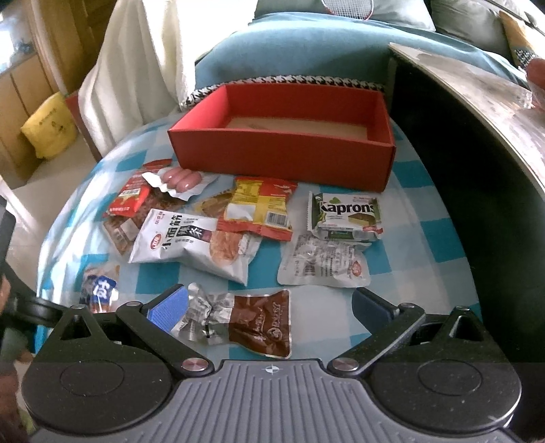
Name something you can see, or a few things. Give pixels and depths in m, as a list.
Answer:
- white noodle-snack bag (191, 245): 0.259 m
- blue checked cloth (426, 211): 0.284 m
- sausage pack (177, 179): 0.337 m
- empty red box (286, 136): 0.269 m
- silver pouch (324, 266): 0.248 m

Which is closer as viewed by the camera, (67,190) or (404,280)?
(404,280)

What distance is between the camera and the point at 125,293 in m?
0.263

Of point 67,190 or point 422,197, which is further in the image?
point 67,190

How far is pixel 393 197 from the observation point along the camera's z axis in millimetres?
302

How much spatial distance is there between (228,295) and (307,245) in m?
0.099

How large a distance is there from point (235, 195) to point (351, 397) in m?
0.275

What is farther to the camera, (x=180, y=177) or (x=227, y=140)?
(x=180, y=177)

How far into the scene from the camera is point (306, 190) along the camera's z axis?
32.3 cm

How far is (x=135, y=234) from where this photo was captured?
300 mm

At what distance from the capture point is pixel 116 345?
57mm

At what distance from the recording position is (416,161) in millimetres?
336

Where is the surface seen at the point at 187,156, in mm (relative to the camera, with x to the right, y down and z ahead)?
(-120, -105, 336)

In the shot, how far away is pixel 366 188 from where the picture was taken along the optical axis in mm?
299

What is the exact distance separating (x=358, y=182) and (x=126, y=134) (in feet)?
1.810

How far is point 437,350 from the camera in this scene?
0.177 ft

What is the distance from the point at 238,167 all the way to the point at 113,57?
1.368ft

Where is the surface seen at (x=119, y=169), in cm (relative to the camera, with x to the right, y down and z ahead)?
(-28.2, -11.4, 40.0)
